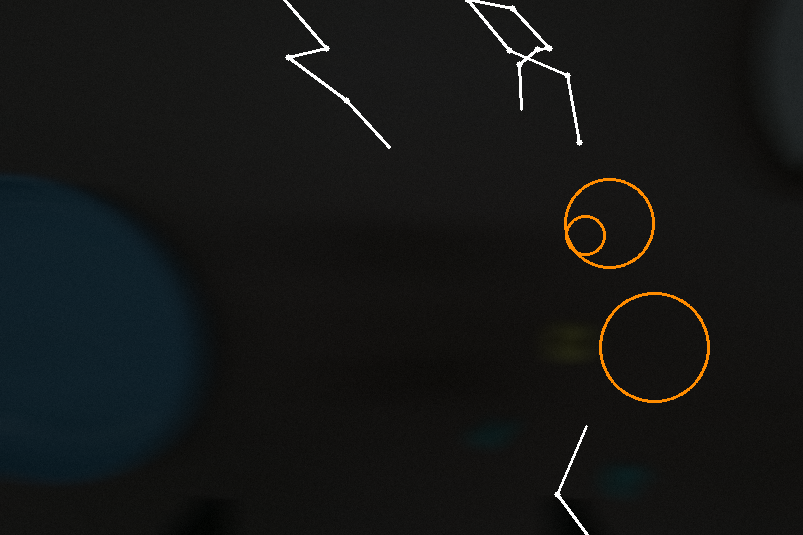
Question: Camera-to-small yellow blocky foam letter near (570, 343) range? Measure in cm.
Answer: approx. 37.8 cm

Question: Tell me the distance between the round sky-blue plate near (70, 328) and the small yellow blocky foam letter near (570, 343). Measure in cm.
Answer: approx. 33.3 cm

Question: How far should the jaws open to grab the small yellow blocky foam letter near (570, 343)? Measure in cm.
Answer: approx. 3.1 cm

